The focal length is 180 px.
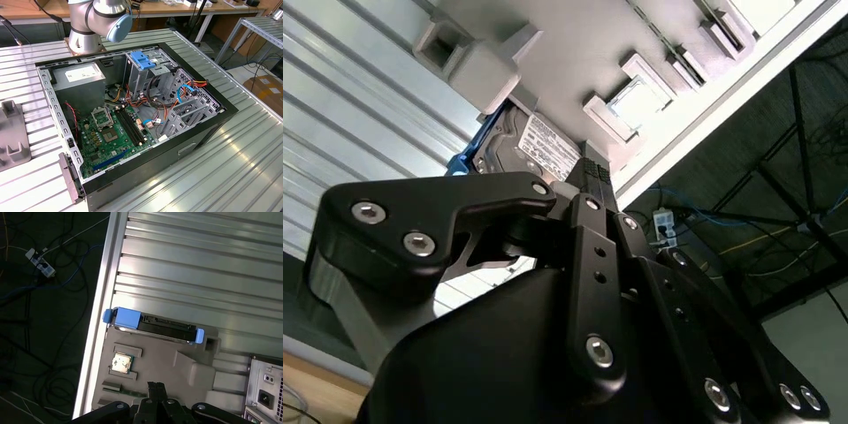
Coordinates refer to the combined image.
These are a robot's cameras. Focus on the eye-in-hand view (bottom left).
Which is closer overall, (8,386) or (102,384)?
(102,384)

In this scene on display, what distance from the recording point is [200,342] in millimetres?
191

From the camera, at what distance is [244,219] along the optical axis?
1.204 ft

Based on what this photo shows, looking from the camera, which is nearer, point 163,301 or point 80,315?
point 163,301

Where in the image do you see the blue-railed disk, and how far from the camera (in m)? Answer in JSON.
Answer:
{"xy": [154, 328], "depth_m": 0.201}

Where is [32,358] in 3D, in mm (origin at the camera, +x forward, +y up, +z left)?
(1177, -263, 744)

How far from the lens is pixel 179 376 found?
345mm

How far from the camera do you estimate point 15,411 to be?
1.174 metres

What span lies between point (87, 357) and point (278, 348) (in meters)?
0.388

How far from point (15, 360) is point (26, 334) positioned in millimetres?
188

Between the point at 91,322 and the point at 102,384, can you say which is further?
the point at 91,322

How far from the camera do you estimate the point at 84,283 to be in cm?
118.8

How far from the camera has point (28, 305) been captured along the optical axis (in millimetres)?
1183

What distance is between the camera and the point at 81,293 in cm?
118.5

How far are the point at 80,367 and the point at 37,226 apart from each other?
1.019 m

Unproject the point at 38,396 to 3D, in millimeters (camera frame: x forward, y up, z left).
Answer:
(1173, -518, 700)

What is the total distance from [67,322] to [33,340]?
0.867ft

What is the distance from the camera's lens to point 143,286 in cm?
36.1
